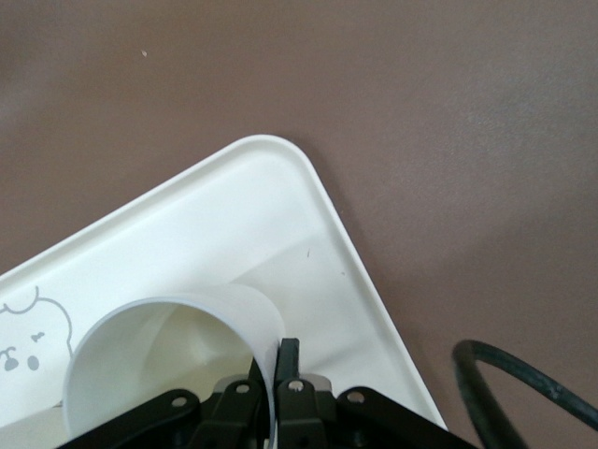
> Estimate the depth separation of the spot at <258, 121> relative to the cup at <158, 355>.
The spot at <258, 121> is farther from the camera than the cup at <158, 355> by 3.5cm.
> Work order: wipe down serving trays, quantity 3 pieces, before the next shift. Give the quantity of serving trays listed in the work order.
3 pieces
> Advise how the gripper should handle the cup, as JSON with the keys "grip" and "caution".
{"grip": "pinch the wall near the rim with one finger inside and one outside", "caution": "use light force so the wall does not bend or crack"}
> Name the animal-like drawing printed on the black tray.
The tray is white, not black.
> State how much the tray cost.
The photo can't show what the tray cost.
